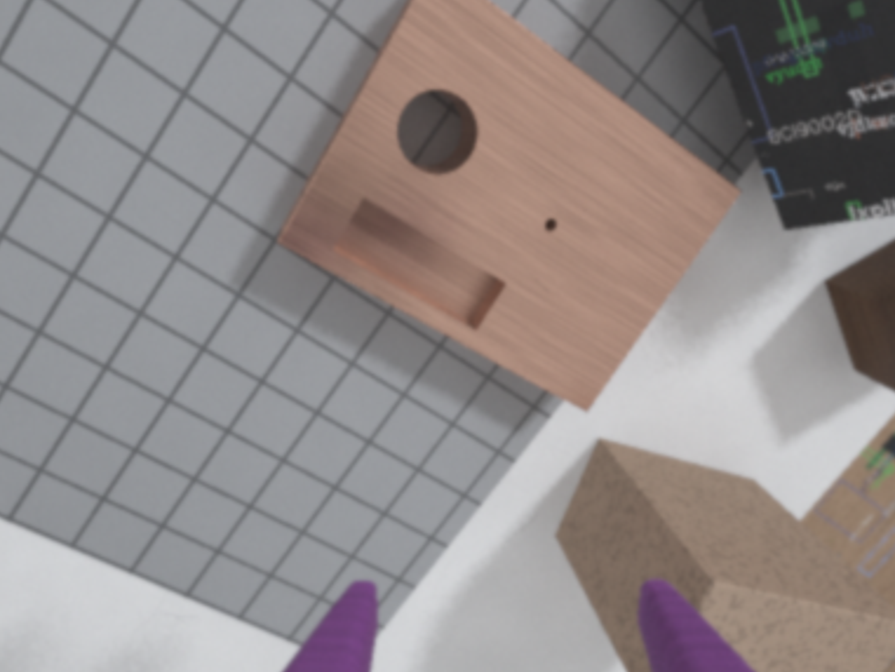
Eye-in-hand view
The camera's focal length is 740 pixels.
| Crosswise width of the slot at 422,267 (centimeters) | 1.9 |
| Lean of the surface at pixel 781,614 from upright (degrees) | 90 |
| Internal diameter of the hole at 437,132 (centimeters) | 2.4 |
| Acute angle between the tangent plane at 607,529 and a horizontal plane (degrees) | 90 |
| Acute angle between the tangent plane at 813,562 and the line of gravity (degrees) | 0 |
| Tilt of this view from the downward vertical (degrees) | 21 |
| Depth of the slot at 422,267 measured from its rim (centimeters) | 1.0 |
